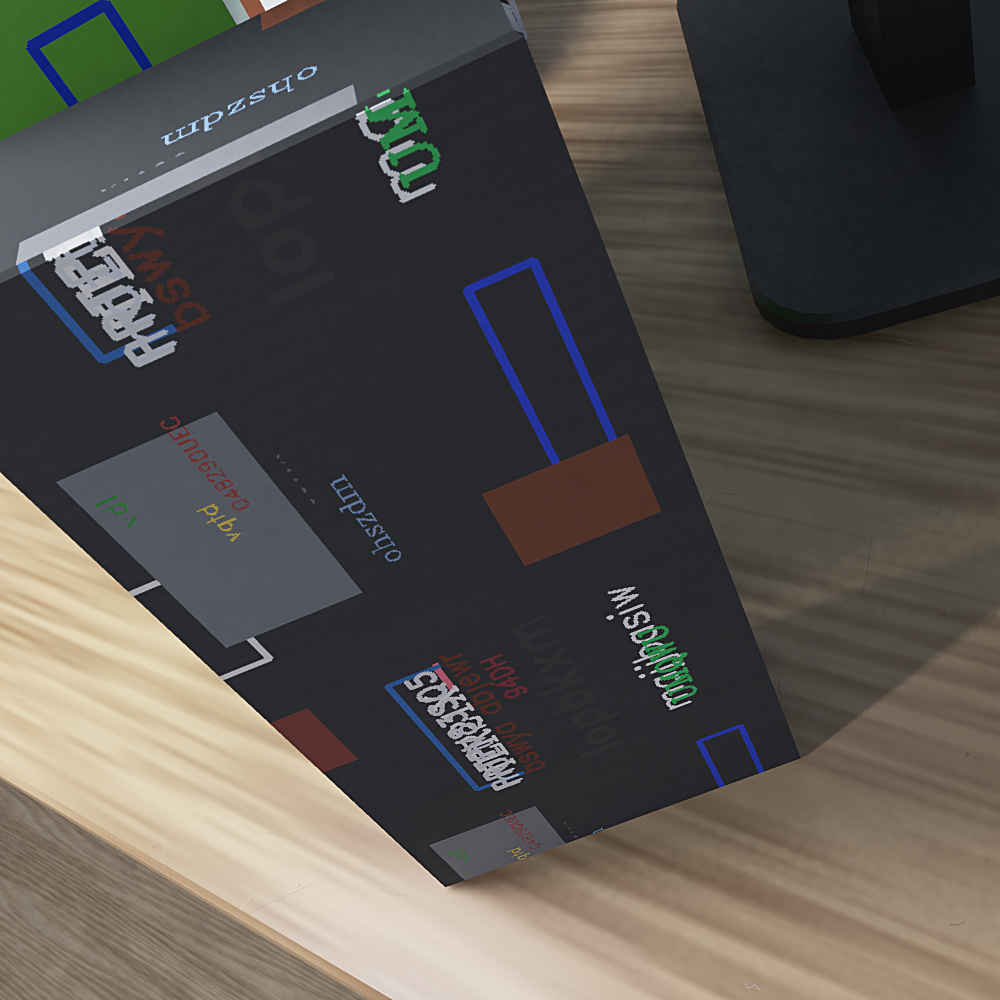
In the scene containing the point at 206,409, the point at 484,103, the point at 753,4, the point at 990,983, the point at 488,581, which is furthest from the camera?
the point at 753,4

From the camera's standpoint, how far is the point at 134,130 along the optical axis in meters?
0.14

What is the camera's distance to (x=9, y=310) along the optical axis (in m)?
0.14

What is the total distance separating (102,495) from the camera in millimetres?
159

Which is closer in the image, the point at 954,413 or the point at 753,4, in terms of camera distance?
the point at 954,413

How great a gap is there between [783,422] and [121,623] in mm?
207

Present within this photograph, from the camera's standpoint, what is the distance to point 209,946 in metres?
1.36

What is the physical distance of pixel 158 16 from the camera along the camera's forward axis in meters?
0.17

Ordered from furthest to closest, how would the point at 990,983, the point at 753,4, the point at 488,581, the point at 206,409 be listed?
the point at 753,4, the point at 990,983, the point at 488,581, the point at 206,409

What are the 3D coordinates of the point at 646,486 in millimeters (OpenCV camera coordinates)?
(23, -2, 178)

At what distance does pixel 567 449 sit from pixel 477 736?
0.242ft

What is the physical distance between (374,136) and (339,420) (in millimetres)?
42

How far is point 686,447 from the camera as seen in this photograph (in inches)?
12.47

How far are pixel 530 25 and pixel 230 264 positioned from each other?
40.2 centimetres

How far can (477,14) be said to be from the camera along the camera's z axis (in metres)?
0.13

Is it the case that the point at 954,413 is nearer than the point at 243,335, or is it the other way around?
the point at 243,335

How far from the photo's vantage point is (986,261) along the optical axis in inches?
12.01

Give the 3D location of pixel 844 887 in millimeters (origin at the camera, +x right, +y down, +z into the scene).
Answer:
(69, 77, 230)

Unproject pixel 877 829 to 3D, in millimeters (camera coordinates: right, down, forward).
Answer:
(77, 67, 235)

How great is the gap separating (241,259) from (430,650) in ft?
0.27

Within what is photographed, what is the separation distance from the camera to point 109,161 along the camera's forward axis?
0.463 ft
